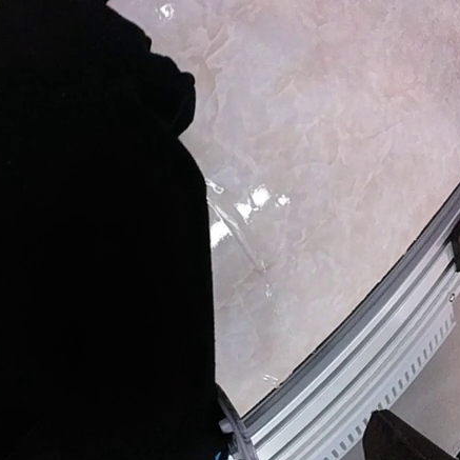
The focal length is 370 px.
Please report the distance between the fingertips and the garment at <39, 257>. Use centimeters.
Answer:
10.9cm
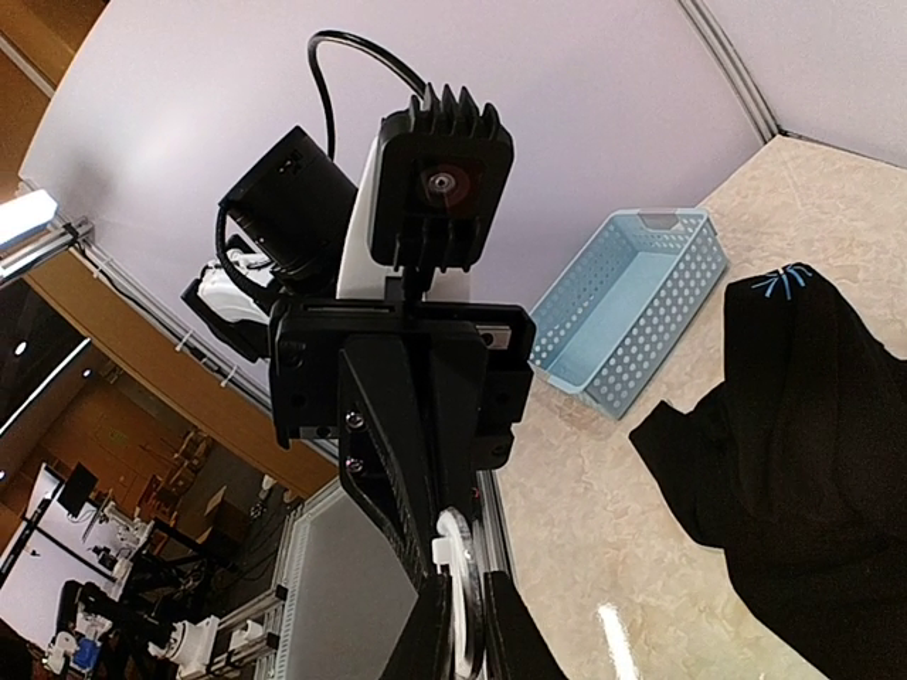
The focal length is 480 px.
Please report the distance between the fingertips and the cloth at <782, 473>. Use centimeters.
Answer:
30.1cm
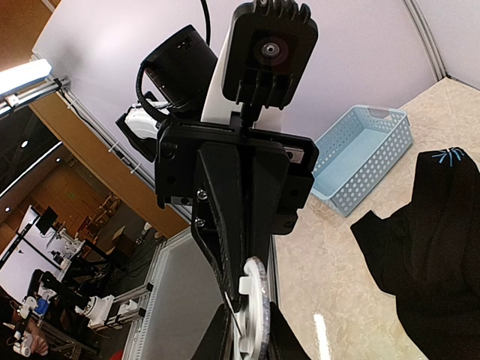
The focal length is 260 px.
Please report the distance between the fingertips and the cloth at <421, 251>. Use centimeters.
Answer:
30.2cm
